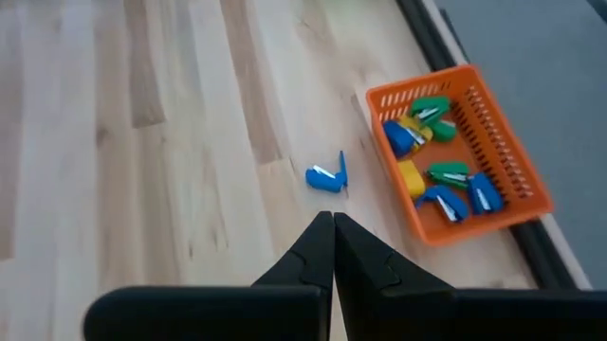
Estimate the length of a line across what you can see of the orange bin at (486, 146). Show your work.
Real size ~ 15.2 cm
Opposite edges: (426, 74), (487, 231)
Size in pixels = sqrt((487 - 426)**2 + (231 - 74)**2) = 168 px
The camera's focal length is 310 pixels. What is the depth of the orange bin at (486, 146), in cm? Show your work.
Depth = focal length * real size / size in pixels = 310 * 15.2 / 168 = 28.0 cm
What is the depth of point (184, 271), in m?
0.300
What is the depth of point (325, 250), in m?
0.075
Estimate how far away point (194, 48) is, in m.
0.395
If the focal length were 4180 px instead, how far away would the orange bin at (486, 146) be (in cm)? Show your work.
Depth = focal length * real size / size in pixels = 4180 * 15.2 / 168 = 378.2 cm
